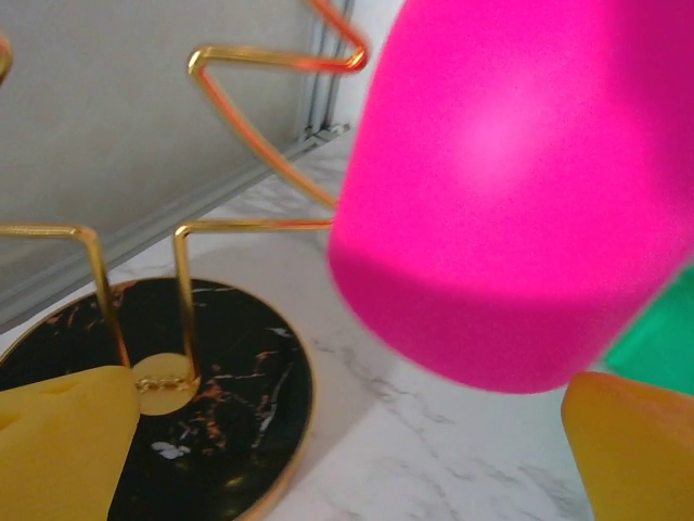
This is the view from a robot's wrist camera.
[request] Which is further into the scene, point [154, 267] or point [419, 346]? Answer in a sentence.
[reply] The farther one is point [154, 267].
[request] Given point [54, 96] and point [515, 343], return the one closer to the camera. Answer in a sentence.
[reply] Point [515, 343] is nearer the lens.
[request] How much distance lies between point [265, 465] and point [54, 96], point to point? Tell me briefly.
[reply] Estimated: 25.8 cm.
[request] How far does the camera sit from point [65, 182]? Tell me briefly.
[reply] Estimated at 29.8 cm.
